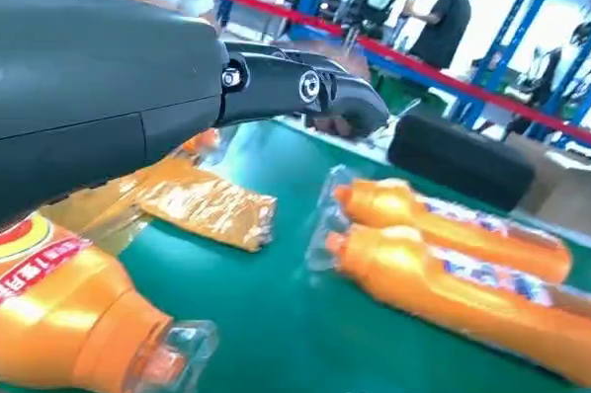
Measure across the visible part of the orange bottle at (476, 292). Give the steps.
Physical size ≈ 6.4 cm
Edge pixels: (459, 332), (488, 264)
Apparent size = √((488 - 459)² + (332 - 264)²) = 74 px
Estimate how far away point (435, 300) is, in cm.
33.9
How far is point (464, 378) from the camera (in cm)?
33.6
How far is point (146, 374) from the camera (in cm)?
20.6
